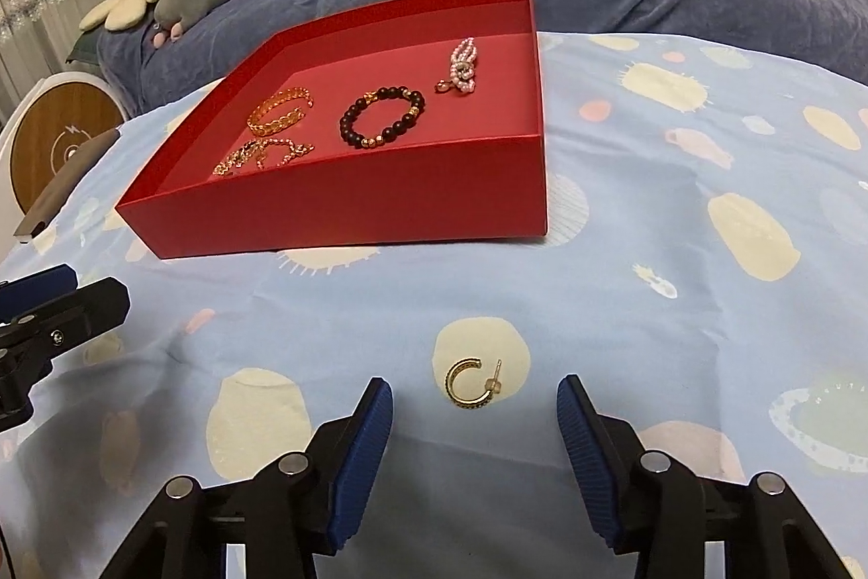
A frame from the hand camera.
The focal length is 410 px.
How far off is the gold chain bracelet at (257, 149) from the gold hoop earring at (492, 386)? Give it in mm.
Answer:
245 millimeters.
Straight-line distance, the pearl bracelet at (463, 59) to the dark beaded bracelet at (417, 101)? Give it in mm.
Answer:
51 millimeters.
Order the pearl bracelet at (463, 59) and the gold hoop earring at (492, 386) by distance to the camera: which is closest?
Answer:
The gold hoop earring.
